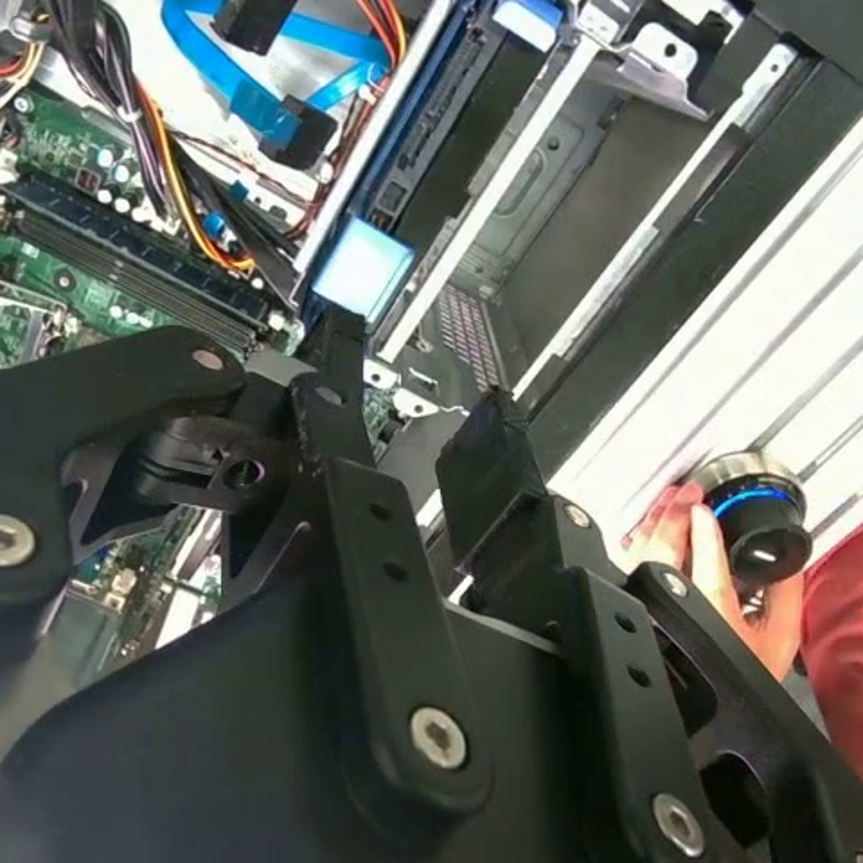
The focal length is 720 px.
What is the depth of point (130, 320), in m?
0.38
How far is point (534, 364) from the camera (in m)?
0.22
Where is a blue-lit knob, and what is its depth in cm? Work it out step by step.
Pixel: (748, 522)
Edges: (732, 453), (788, 577)
Size in pixels = sqrt((788 - 732)^2 + (577 - 453)^2) = 136 px
True size: about 7.7 cm
Distance from the camera = focal length * true size / size in pixels = 720 * 7.7 / 136 = 40.8 cm
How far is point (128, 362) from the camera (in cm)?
9.7
